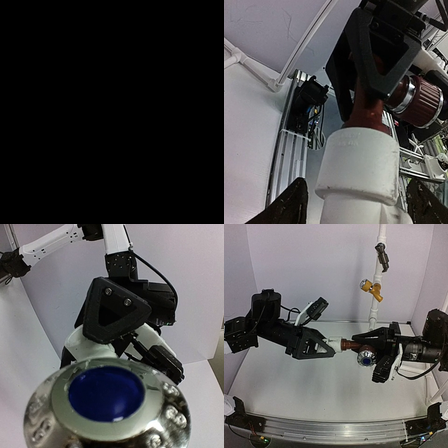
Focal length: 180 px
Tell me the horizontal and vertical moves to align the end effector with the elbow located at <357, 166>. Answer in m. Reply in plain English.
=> For the TCP to aim directly at the elbow located at <357, 166>, the required in-plane correction is 0.001 m left and 0.035 m up.
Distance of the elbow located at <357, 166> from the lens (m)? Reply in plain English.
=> The estimated depth of the elbow located at <357, 166> from the camera is 0.064 m.
